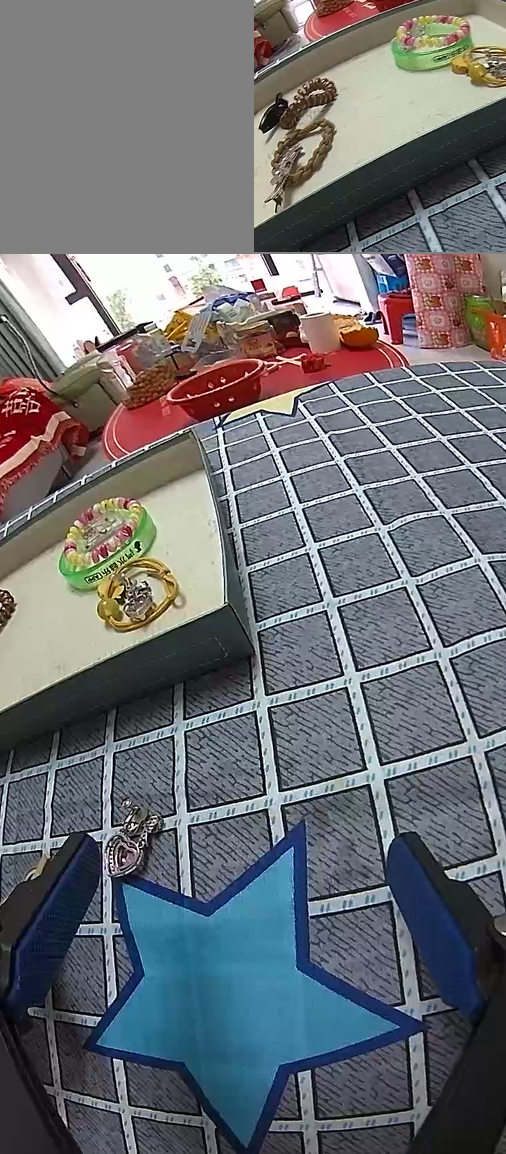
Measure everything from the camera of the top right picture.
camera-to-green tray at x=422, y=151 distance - 13.9cm.
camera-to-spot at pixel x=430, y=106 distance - 20.0cm.
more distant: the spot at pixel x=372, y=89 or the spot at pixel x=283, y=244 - The spot at pixel x=372, y=89.
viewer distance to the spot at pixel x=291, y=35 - 237.7cm.
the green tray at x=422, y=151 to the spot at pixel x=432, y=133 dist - 1.1cm.
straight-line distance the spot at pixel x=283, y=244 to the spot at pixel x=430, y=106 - 13.1cm.
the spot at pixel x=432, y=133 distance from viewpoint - 13.4cm.
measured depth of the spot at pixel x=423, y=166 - 14.7cm.
